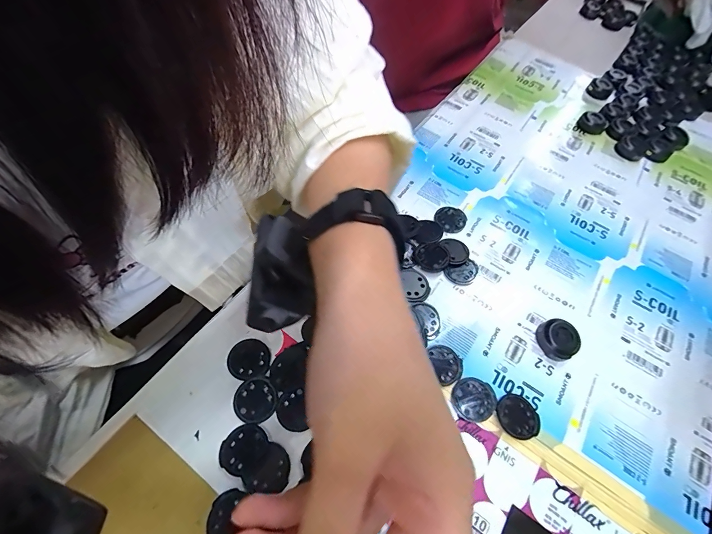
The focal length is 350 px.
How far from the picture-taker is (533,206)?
1.164 feet

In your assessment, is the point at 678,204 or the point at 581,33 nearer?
the point at 678,204

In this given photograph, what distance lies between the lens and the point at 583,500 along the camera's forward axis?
0.730 ft

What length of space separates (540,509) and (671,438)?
114 millimetres

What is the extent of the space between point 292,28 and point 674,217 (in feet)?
1.361

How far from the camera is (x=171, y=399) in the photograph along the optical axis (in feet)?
0.773

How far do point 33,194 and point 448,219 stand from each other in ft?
0.964

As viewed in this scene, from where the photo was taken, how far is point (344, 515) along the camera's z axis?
0.102 m

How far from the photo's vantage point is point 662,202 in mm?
374

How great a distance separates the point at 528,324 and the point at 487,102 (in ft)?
0.971

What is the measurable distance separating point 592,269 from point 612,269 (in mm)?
18

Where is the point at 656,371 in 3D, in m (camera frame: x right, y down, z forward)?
(0.234, 0.081, 0.271)

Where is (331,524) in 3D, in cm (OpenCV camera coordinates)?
(-0.7, 7.5, 10.2)

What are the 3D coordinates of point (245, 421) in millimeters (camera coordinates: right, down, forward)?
(-73, 103, 232)

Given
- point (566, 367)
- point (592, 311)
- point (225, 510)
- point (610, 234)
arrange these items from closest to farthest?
point (225, 510)
point (566, 367)
point (592, 311)
point (610, 234)

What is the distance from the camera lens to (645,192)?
0.380 m

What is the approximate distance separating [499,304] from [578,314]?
6.8 centimetres

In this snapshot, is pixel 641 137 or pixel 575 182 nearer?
pixel 575 182

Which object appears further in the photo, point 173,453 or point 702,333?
point 702,333

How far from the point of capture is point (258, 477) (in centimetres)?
21.6

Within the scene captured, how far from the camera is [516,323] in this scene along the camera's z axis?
282 mm

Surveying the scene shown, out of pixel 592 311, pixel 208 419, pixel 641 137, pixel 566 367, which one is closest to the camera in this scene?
pixel 208 419

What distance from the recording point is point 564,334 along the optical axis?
27.0cm
